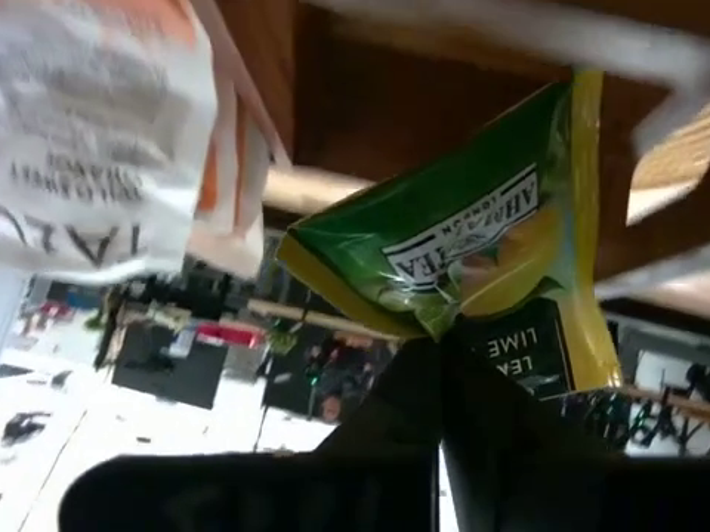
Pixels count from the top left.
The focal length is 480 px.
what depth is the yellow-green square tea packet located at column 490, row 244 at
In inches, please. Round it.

Approximately 4 in

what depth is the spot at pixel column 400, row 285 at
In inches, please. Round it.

Approximately 4 in

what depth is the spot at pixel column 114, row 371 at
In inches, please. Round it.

Approximately 119 in

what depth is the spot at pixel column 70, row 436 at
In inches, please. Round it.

Approximately 148 in

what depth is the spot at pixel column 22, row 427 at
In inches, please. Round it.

Approximately 150 in

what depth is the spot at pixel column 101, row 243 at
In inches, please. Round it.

Approximately 4 in

